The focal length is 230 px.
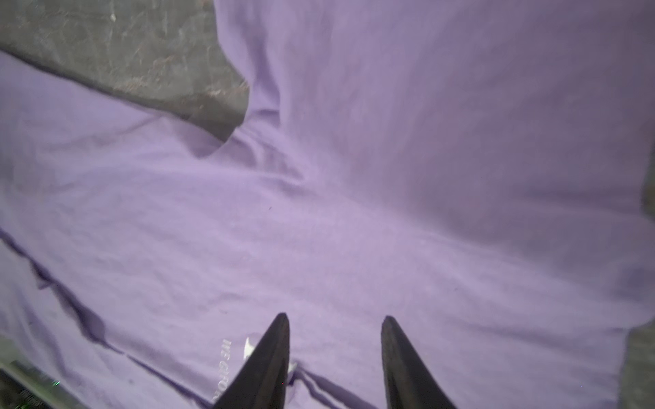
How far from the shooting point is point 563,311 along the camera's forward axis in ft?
0.381

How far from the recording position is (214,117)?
5.97 inches

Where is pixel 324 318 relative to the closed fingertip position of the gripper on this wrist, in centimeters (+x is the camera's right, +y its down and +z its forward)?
(-0.5, 2.7, 6.6)

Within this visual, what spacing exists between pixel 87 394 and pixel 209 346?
0.899ft

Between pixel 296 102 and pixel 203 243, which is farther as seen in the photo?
pixel 203 243

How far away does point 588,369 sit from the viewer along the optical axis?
0.119 metres

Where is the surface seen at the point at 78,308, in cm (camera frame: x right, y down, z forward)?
(-28.8, 11.6, 26.1)

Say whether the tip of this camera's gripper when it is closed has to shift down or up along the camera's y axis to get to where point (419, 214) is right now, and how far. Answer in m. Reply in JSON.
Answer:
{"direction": "up", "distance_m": 0.043}

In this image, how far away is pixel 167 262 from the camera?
19.7 centimetres

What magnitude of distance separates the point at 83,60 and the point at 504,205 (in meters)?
0.300

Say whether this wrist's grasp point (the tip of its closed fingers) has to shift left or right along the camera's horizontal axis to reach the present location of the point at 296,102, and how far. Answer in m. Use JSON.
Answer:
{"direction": "left", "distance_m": 0.021}

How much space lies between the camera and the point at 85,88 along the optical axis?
0.594 feet

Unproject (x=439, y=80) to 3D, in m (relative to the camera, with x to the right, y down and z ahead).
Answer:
(0.051, -0.053, 0.110)

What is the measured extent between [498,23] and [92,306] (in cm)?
40.6

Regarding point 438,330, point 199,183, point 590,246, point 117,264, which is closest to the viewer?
point 590,246

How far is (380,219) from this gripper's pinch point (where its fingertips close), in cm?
6.1

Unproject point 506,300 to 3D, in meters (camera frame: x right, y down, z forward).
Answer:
(0.093, 0.050, 0.123)

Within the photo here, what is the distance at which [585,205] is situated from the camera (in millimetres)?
104

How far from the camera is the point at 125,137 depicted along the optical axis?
0.179 metres

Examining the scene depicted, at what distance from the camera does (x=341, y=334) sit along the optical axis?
0.525 feet

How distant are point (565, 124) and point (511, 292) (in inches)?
3.12

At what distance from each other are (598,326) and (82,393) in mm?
550

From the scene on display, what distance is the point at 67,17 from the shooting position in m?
0.172

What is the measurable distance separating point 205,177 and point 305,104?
89mm

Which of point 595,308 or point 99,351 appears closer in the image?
point 595,308

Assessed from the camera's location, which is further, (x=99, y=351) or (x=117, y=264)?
(x=99, y=351)

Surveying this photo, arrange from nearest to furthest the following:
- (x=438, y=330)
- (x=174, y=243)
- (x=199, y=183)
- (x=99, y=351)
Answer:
(x=438, y=330)
(x=199, y=183)
(x=174, y=243)
(x=99, y=351)
